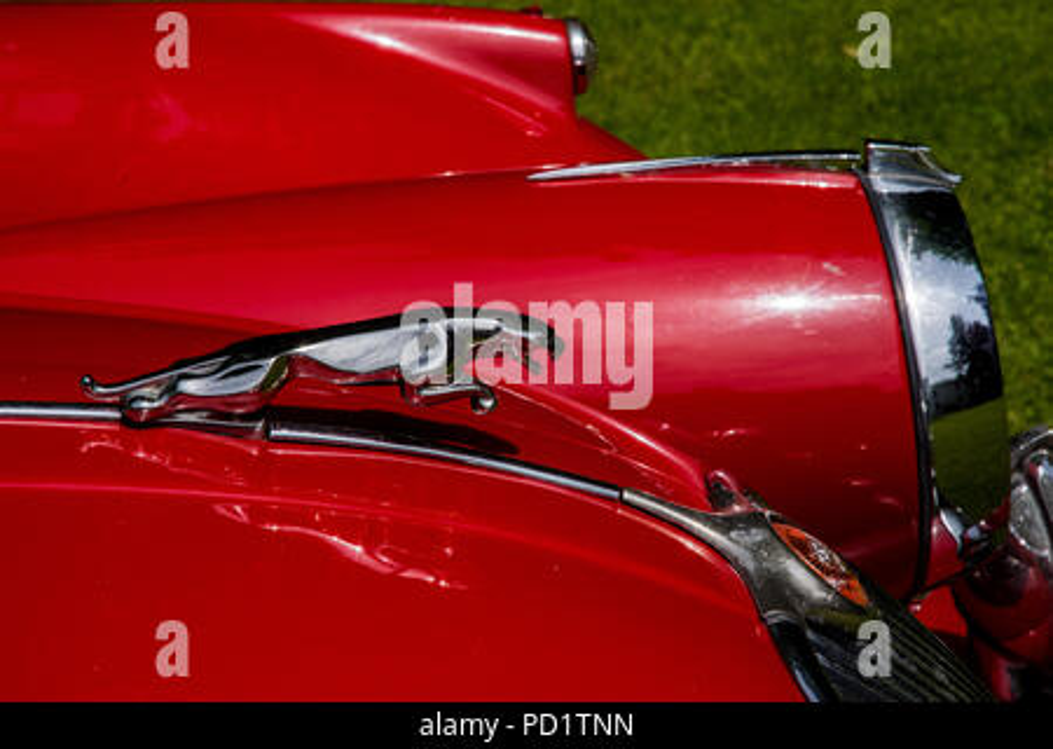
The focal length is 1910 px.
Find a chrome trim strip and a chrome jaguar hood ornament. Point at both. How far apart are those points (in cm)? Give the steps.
Chrome trim strip: at (941, 333), depth ≈ 89.6 cm
Chrome jaguar hood ornament: at (340, 361), depth ≈ 79.0 cm
Offset in the image plane ≈ 27.1 cm
Depth offset = 89.6 − 79.0 = 10.6 cm
Distance = √(offset in the image plane² + depth offset²) = √(27.1² + 10.6²) = 29.1 cm
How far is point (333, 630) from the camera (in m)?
0.729
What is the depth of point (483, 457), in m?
0.817
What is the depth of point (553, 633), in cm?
74.3
